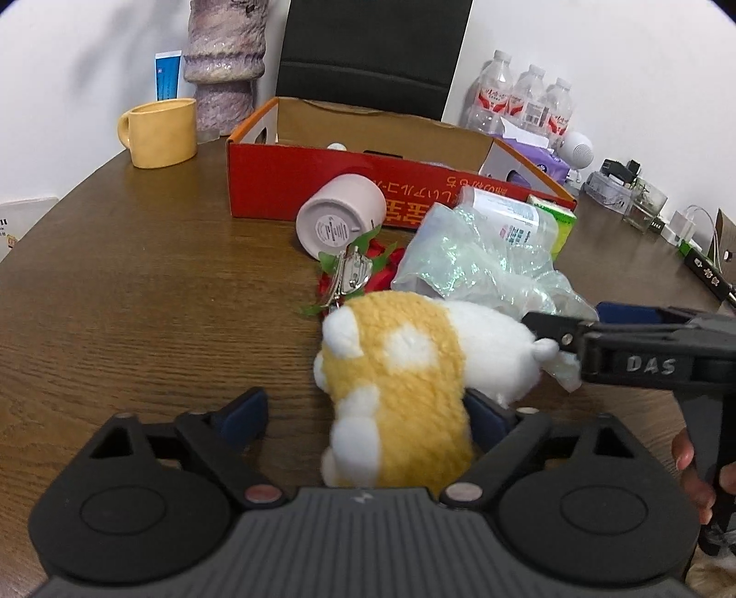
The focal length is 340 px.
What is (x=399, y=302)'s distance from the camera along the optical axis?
0.140 meters

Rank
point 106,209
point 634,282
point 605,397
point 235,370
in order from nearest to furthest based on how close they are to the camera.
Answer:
point 235,370, point 605,397, point 106,209, point 634,282

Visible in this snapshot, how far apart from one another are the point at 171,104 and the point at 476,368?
50.3cm

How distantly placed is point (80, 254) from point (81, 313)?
0.269ft

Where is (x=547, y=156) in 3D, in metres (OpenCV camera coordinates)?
(0.308, -0.259, 0.483)

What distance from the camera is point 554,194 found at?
32.1cm

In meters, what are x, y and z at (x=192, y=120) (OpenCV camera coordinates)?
(-0.222, -0.242, 0.352)

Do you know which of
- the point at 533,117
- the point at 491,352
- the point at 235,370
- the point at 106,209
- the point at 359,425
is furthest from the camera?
the point at 533,117

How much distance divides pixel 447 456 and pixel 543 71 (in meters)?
0.688

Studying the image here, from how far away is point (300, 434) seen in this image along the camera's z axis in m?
0.154

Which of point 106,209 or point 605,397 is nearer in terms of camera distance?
point 605,397

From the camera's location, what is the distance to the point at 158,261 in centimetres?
22.6

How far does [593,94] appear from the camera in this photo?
0.516 metres

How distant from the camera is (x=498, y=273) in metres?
0.173

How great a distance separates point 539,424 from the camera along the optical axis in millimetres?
86

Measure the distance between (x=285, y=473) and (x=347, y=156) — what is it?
0.224m

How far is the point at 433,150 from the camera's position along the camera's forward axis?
1.532ft

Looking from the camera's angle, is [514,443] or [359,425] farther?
[359,425]

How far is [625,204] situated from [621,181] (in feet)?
0.186

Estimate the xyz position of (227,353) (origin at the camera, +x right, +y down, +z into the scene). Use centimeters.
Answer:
(-7.6, 2.5, 17.9)

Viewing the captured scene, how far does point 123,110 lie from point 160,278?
0.579 m

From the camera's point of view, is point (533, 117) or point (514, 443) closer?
point (514, 443)

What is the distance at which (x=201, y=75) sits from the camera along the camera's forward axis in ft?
1.233
